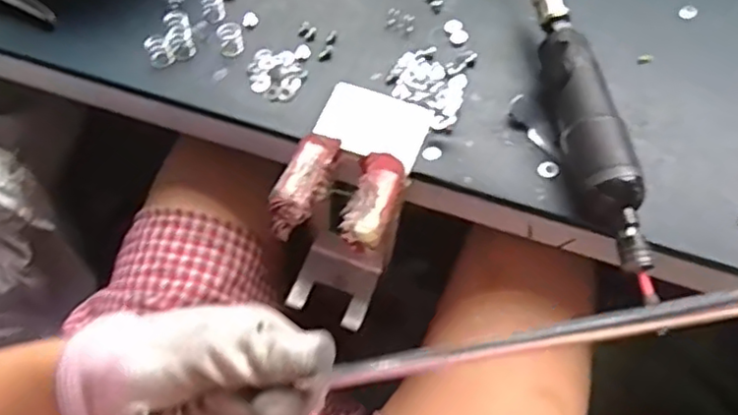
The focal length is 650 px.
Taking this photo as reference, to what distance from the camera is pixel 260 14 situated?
51.7cm

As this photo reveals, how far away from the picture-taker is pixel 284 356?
27.5cm

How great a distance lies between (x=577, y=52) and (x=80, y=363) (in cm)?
36.3

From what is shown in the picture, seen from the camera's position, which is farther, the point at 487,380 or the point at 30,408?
the point at 487,380

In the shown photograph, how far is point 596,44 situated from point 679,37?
2.93 inches

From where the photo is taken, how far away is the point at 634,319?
190mm

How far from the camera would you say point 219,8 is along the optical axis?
51.1 centimetres

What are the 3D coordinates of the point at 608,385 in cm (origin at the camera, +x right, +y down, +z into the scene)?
(29.7, 22.2, 82.0)

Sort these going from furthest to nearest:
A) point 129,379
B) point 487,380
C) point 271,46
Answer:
1. point 271,46
2. point 487,380
3. point 129,379

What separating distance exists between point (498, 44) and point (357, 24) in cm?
11.2

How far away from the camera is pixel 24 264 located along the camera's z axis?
585 millimetres

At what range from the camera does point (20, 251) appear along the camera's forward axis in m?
0.582

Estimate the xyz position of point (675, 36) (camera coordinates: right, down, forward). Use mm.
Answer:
(243, -136, 526)

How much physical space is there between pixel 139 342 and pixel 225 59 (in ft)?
0.893

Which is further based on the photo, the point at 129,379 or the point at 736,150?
the point at 736,150

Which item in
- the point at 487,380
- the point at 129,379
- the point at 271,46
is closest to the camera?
the point at 129,379

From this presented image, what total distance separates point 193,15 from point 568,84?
285mm

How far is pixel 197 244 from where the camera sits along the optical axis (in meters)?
0.502

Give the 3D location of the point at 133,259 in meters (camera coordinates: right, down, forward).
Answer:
(-0.188, 0.041, 0.510)

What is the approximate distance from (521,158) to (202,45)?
0.838 ft

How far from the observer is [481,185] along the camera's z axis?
45.8 cm

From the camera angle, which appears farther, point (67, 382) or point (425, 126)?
point (425, 126)

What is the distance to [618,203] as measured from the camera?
41.9 cm
